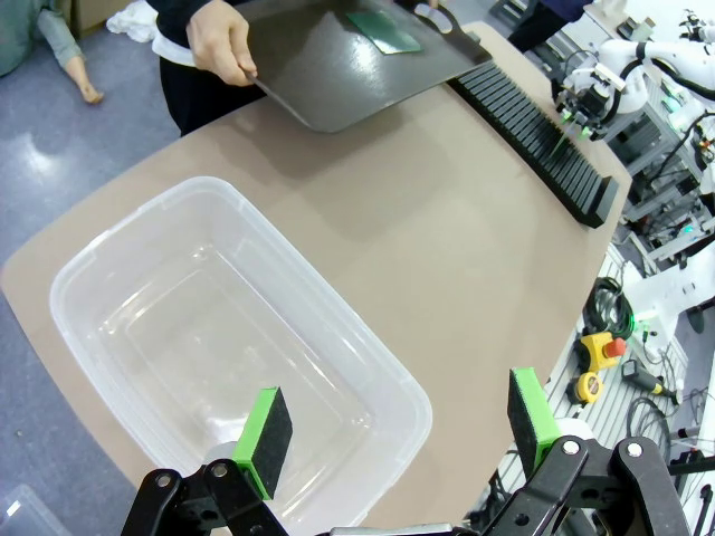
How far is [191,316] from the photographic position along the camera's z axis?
0.410 m

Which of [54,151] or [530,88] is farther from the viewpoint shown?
[54,151]

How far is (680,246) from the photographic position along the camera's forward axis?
89.73 inches

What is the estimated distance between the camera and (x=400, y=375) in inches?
14.07

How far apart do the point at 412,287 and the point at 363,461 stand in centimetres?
23.0

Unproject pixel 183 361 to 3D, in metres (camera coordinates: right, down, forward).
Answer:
(-0.181, 0.091, 0.391)

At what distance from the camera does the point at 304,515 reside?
366 mm

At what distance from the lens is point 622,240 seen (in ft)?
7.870

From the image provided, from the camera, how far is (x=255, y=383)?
1.346ft

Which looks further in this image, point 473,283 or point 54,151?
point 54,151

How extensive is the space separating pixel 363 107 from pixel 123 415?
43.8 cm

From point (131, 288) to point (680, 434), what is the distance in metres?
1.582

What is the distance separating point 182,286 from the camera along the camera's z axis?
0.418 meters

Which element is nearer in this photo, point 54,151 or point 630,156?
point 54,151

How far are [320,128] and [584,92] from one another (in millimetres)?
615

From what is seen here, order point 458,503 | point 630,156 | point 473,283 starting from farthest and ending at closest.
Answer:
point 630,156, point 473,283, point 458,503

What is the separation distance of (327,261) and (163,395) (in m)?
0.248

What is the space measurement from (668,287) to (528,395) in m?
0.952

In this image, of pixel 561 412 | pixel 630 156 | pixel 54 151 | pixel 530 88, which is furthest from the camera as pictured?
pixel 630 156

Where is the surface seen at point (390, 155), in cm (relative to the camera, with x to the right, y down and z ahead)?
(5.0, -18.0, 59.8)

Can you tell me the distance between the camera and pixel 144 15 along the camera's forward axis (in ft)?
5.178

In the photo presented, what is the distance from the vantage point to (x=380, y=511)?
1.316 ft

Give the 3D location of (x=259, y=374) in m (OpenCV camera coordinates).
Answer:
(-0.104, 0.107, 0.416)
